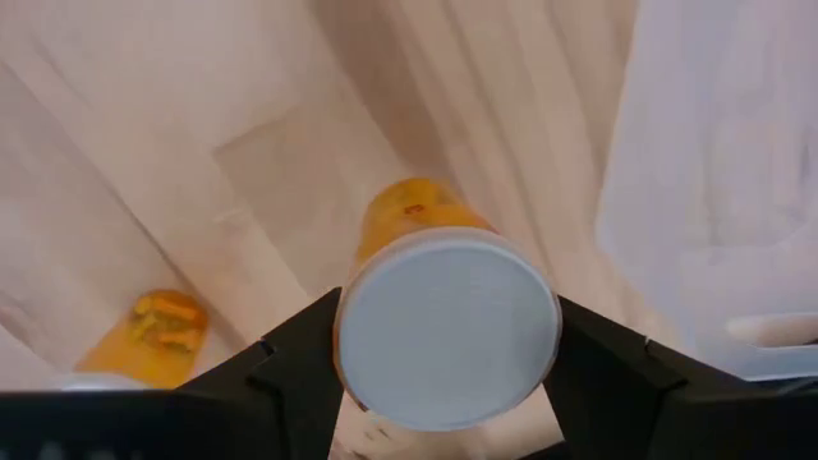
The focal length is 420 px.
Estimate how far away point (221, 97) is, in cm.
17.1
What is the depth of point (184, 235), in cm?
19.3
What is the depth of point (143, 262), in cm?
19.7
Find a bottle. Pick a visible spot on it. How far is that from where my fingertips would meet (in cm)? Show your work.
Where the fingertips would meet: pixel (446, 302), depth ≈ 10.9 cm
Bottle: pixel (446, 335), depth ≈ 7.9 cm
Forward = object depth − fingertip depth = 7.9 − 10.9 = -3.0 cm
Right of the fingertips ≈ -0.3 cm
Down from the fingertips ≈ 0.1 cm
Straight-line distance = √(forward² + right² + down²) = √((-3.0)² + (-0.3)² + 0.1²) = 3.0 cm
